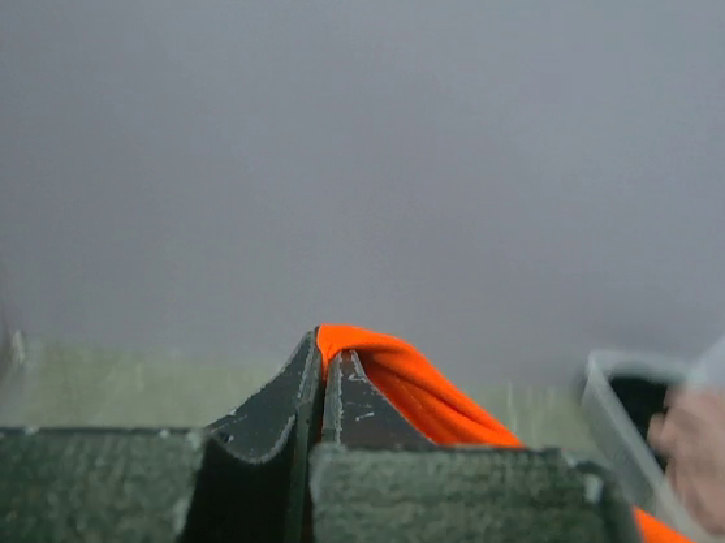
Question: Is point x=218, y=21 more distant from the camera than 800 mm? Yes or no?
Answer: no

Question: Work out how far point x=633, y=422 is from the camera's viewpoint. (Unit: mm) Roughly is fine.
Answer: about 846 mm

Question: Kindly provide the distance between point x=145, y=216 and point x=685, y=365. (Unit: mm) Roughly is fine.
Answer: about 988 mm

